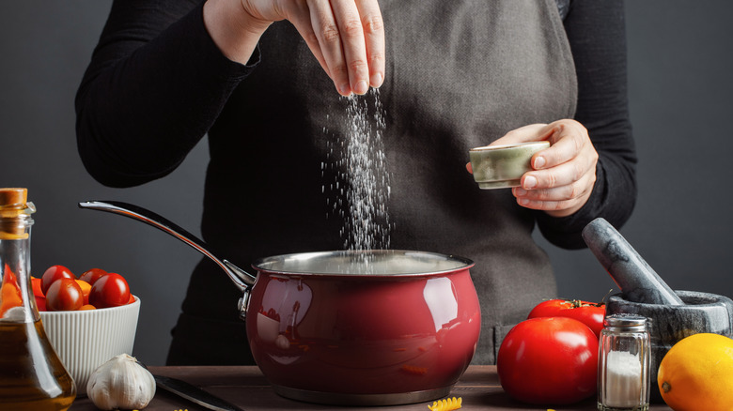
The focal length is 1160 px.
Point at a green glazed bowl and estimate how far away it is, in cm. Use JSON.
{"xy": [503, 163], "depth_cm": 113.6}
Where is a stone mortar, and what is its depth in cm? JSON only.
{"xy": [678, 322], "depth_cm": 91.5}
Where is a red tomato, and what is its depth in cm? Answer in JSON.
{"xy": [549, 361], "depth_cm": 92.7}
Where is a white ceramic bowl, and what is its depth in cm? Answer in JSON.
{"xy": [91, 337], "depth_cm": 94.7}
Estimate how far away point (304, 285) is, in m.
0.901
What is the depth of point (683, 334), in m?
0.915
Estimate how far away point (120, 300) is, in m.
0.978
